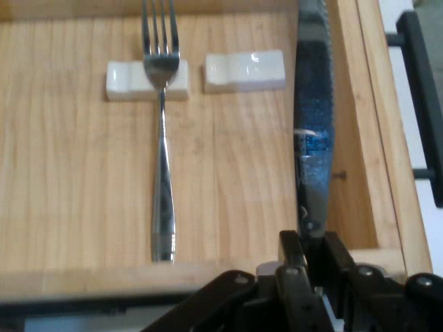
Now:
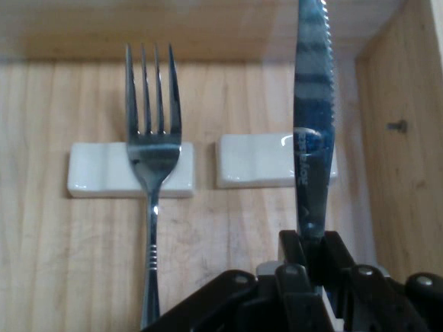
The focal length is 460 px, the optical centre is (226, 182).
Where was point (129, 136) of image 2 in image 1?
[145, 56]
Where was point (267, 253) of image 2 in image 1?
[240, 132]
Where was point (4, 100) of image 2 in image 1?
[61, 42]
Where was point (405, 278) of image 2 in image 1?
hidden
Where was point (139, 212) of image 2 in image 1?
[153, 110]
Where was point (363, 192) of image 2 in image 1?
hidden
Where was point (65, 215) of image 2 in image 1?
[104, 112]
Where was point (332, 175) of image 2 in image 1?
[282, 78]
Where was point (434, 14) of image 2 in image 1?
out of view
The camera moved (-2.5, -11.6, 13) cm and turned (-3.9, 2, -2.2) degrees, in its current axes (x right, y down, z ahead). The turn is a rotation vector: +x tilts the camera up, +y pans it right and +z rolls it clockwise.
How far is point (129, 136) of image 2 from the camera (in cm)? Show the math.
Match in image 1: (145, 56)
Lens distortion: small
Corrected for the turn = (145, 56) rotated by (3.9, -2, 2.2) degrees = (132, 17)
Shift in y = 17 − 136 = -119 px
Pixels from centre = 17 − 182 = -165 px
Depth = (focal length × move down − pixels from centre × move ahead) ÷ shift = (460 × (-11.6) − (-165) × 13) ÷ (-119) = (-5336 − (-2145)) ÷ (-119) = -3191 ÷ (-119) = 26.8 cm
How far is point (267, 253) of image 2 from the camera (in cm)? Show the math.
Match in image 1: (240, 132)
Lens distortion: small
Corrected for the turn = (240, 132) rotated by (3.9, -2, 2.2) degrees = (227, 100)
Shift in y = 100 − 253 = -153 px
Pixels from centre = 100 − 182 = -82 px
Depth = (focal length × move down − pixels from centre × move ahead) ÷ shift = (460 × (-11.6) − (-82) × 13) ÷ (-153) = (-5336 − (-1066)) ÷ (-153) = -4270 ÷ (-153) = 27.9 cm
